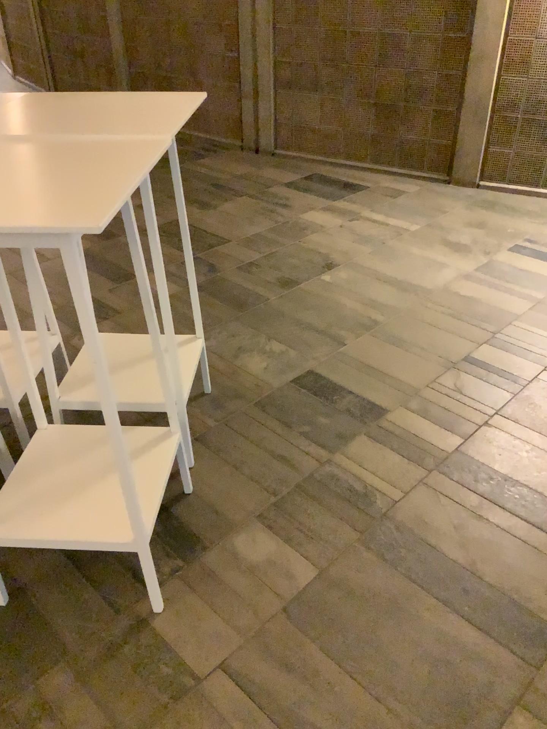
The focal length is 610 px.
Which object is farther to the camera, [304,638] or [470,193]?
[470,193]

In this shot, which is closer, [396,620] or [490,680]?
[490,680]

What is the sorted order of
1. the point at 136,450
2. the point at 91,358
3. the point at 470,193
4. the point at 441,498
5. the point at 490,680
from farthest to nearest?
the point at 470,193 → the point at 441,498 → the point at 136,450 → the point at 490,680 → the point at 91,358

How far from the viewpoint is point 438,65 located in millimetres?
4500

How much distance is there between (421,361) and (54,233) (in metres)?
2.02

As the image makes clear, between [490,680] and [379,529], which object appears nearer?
[490,680]

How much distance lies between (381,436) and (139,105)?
1452 millimetres

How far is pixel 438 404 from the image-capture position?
2.52m

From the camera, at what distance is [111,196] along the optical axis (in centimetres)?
115

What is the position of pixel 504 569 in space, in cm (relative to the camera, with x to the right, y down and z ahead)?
(70, 64, 182)

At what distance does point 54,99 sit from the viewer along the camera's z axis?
195 centimetres

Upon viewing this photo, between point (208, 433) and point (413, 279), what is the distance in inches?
67.6

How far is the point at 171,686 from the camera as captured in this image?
154 cm

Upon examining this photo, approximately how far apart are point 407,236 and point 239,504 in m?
2.57

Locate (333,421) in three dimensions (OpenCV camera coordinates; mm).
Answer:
(246, 261, 2434)

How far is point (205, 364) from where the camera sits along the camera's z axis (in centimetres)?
255

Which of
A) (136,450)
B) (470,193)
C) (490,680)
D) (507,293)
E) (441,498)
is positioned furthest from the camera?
(470,193)

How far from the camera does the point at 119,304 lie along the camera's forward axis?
3.21 meters

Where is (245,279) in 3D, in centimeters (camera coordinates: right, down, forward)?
(-16, -45, 353)

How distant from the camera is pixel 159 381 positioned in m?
1.80

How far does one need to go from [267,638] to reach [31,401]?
3.53ft

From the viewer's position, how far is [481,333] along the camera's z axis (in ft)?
9.78

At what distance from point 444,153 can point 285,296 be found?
231 centimetres
